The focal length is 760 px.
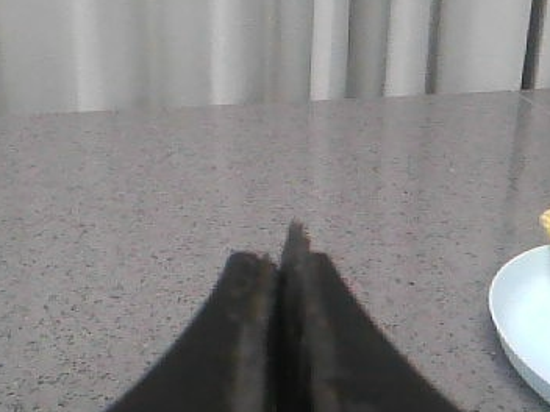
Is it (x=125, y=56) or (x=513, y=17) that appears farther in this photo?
(x=513, y=17)

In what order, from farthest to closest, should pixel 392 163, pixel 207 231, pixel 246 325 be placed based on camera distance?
pixel 392 163 → pixel 207 231 → pixel 246 325

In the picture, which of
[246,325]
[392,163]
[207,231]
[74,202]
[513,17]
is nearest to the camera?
[246,325]

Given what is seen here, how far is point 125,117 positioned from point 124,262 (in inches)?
11.15

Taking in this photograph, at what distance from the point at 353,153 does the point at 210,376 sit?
58.6 cm

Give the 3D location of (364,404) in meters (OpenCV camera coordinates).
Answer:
(0.009, 0.019, 0.078)

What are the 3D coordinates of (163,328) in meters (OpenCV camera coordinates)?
(-0.061, 0.067, 0.430)

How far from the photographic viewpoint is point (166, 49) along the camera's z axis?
773 millimetres

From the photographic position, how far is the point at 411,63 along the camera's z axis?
0.816 m

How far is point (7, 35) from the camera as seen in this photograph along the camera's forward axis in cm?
73.4

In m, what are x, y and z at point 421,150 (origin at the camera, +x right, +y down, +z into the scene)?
(0.128, -0.049, 0.669)

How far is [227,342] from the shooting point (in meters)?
0.091

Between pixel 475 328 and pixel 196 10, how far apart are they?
0.456m

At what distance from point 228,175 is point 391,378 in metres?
0.538

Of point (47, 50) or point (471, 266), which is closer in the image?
point (471, 266)

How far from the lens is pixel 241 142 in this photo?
2.252 feet

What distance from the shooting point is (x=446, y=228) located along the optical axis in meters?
0.537

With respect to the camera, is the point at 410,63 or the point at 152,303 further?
the point at 410,63

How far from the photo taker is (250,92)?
2.614 feet

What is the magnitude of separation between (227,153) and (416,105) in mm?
234

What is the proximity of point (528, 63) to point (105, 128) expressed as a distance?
0.478m

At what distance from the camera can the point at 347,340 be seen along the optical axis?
9.2cm

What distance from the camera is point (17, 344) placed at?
1.371 ft
